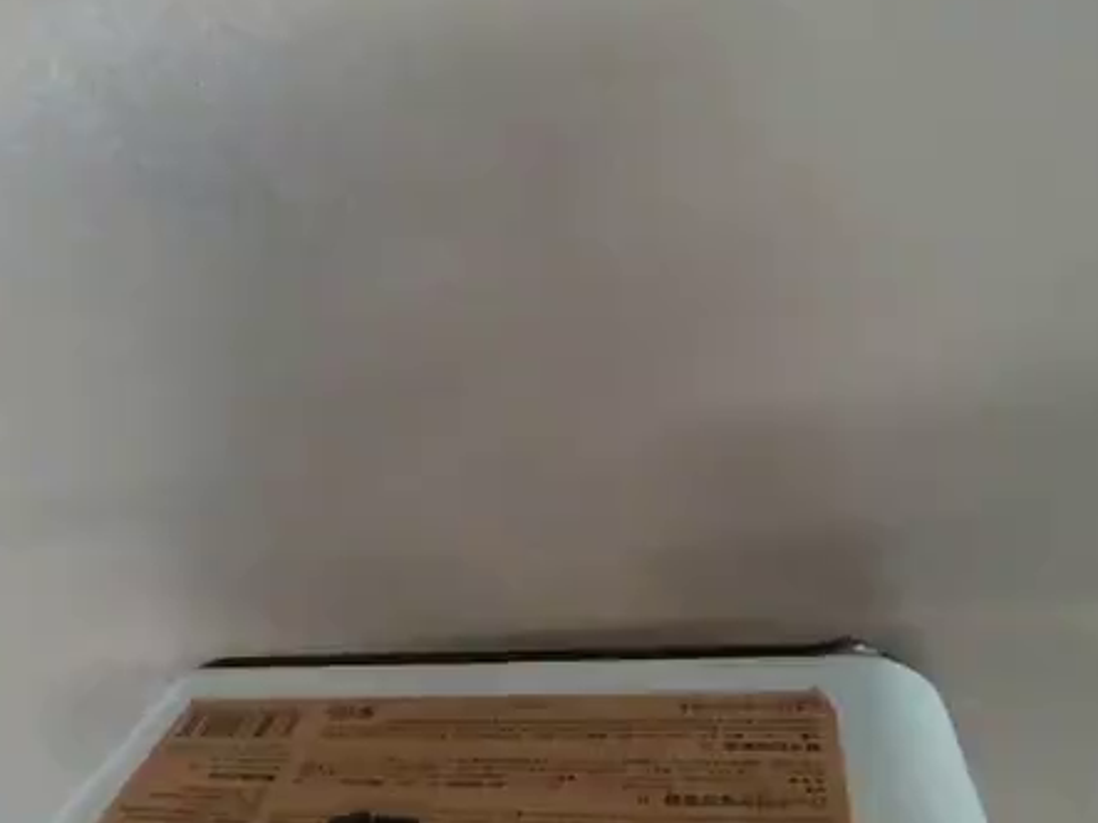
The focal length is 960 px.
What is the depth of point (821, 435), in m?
0.198
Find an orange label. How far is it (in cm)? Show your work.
Location: (695, 801)
Edges: (110, 803), (846, 803)
Span in pixels = 846 - 110 = 736 px
Real span ≈ 15.2 cm
Distance from the camera = focal length * real span / span in pixels = 960 * 15.2 / 736 = 19.8 cm
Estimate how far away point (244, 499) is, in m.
0.243
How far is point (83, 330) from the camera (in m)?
0.231
